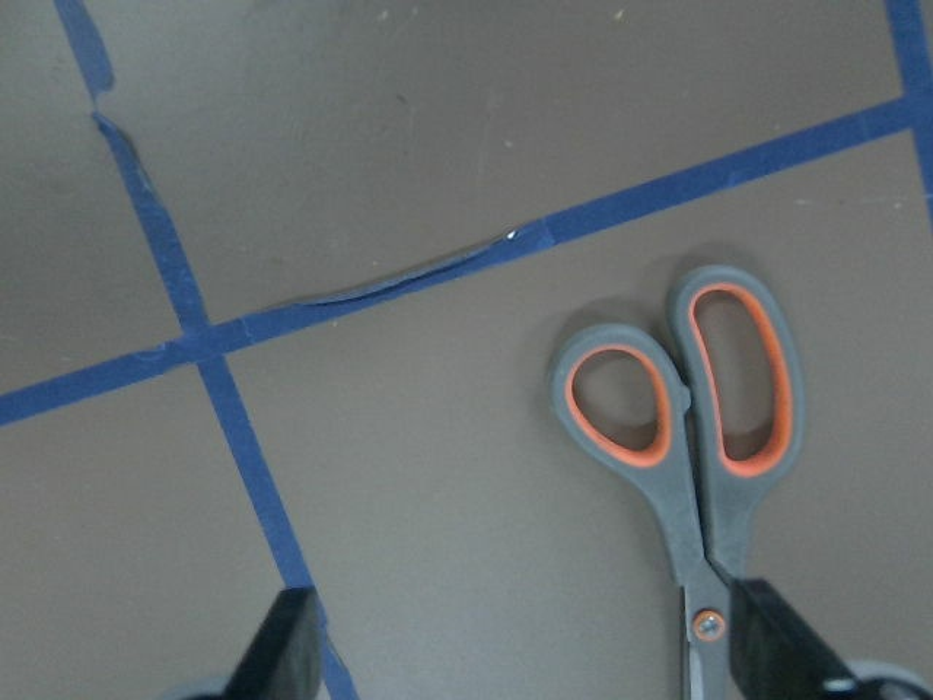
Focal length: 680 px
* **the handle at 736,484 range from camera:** 22.4 centimetres
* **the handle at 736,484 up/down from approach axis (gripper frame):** up: 0.8 centimetres
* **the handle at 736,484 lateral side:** right
